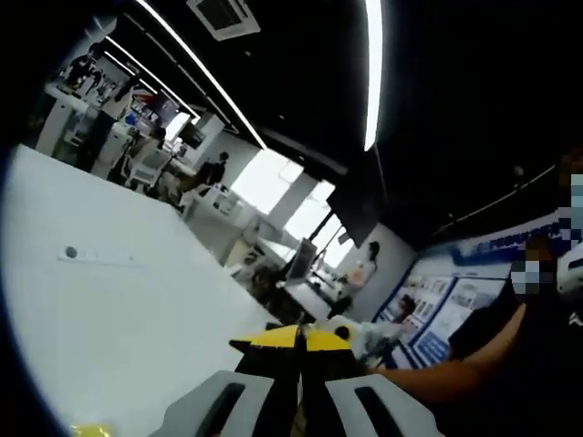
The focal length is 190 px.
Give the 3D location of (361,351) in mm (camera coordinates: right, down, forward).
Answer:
(90, 172, 195)

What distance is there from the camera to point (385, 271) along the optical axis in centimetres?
393.3

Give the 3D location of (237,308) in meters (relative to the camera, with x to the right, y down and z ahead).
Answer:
(-0.197, 0.318, 0.620)

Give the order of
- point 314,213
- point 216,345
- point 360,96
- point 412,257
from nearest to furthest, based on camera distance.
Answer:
1. point 216,345
2. point 360,96
3. point 412,257
4. point 314,213

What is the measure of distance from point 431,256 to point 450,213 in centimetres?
96.9

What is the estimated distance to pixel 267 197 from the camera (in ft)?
17.382

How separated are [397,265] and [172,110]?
550.5cm

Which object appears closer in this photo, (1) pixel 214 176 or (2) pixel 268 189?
(1) pixel 214 176

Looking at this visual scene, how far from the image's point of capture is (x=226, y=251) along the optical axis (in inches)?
39.21

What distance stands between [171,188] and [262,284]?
2.052m

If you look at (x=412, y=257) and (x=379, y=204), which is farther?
(x=412, y=257)

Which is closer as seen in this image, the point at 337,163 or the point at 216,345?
the point at 216,345

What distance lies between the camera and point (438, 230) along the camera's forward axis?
3.292 m

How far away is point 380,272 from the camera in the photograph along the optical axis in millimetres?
3953

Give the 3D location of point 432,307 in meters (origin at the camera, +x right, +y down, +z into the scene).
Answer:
(1.837, 1.120, 1.811)

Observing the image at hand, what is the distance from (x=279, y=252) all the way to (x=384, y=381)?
7.796 ft

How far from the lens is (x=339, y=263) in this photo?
4.226 meters

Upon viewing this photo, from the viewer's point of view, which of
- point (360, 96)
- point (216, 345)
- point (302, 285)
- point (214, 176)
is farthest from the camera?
point (214, 176)

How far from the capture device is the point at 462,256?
188.7 centimetres

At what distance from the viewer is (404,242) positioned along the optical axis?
407.3 cm

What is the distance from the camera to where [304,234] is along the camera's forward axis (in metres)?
4.873

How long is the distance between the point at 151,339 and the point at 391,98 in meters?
2.620

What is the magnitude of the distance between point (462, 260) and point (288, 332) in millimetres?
2947
